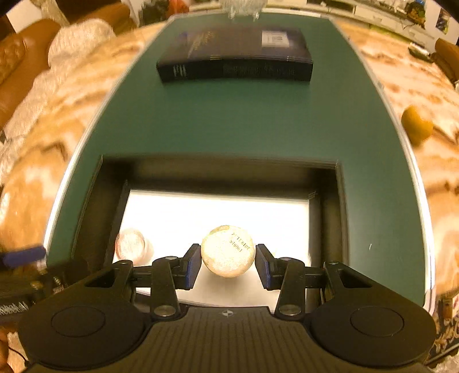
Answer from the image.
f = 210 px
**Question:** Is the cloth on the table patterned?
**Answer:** Yes, it is patterned.

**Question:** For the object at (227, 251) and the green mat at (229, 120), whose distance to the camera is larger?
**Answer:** The green mat is further away.

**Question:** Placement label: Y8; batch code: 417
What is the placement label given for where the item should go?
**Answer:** The placement label is Y8.

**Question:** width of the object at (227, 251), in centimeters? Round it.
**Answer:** Approximately 3cm.

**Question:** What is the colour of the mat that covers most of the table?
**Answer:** The mat is dark green.

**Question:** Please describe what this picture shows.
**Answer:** A black gripper is positioned over a dark box with a light interior, with a round pale object between its fingers and a small pinkish round item nearby, on a table with a patterned cloth.

